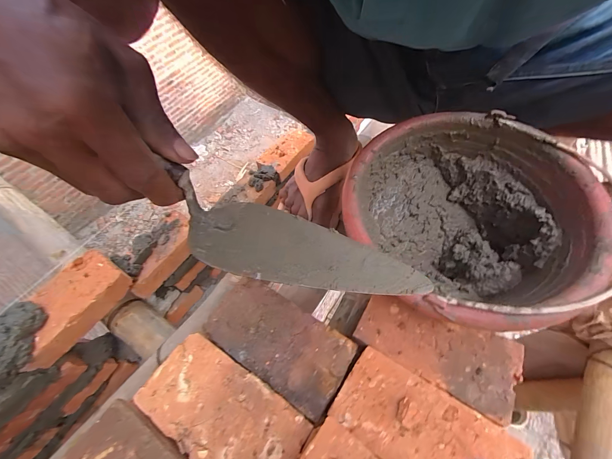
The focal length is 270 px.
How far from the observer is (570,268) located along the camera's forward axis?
0.258 meters

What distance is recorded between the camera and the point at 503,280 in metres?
0.305

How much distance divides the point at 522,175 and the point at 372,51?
0.753 ft

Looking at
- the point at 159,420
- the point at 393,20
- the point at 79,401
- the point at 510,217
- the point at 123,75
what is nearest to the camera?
the point at 123,75

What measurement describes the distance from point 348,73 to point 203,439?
40.4 centimetres

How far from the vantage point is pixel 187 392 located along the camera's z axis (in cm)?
25.9

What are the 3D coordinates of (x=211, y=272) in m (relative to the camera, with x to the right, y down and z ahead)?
(-0.211, 0.096, 0.606)

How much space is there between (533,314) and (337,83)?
309 mm

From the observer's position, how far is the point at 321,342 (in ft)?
0.909

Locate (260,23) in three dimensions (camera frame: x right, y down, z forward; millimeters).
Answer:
(-38, -170, 225)

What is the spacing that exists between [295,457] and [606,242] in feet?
1.094

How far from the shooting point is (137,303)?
487 mm

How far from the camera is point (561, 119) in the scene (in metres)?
0.306

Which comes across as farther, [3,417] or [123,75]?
[3,417]

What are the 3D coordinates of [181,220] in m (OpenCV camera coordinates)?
(-0.234, -0.017, 0.511)

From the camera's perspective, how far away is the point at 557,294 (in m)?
0.239

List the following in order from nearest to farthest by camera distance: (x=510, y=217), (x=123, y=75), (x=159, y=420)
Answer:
(x=123, y=75)
(x=159, y=420)
(x=510, y=217)

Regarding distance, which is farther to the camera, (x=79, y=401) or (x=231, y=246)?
(x=79, y=401)

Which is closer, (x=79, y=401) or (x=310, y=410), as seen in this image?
(x=310, y=410)

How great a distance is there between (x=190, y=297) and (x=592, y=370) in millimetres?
729

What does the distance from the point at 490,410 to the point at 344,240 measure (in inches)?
8.11

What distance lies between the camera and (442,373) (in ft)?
0.869

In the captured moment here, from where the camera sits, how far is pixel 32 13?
133 mm
